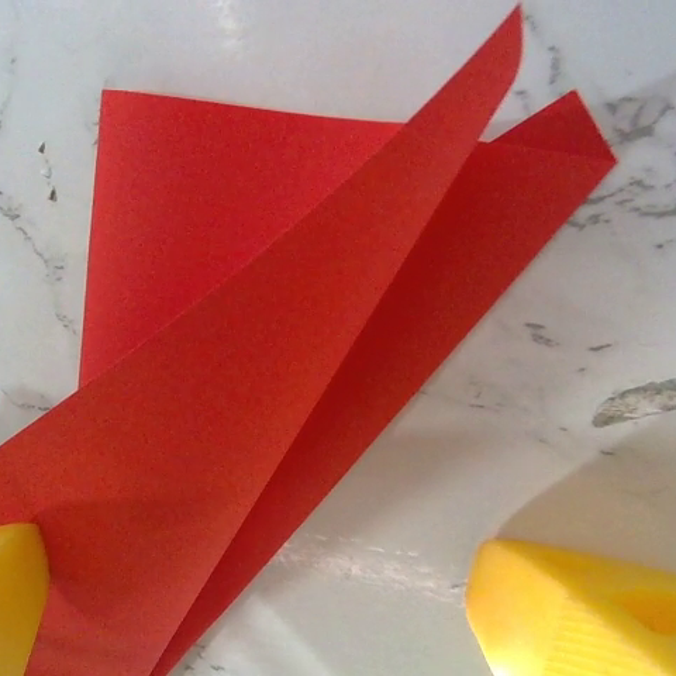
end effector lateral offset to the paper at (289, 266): Right 0.003 m
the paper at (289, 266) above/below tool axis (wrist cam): Up 0.050 m
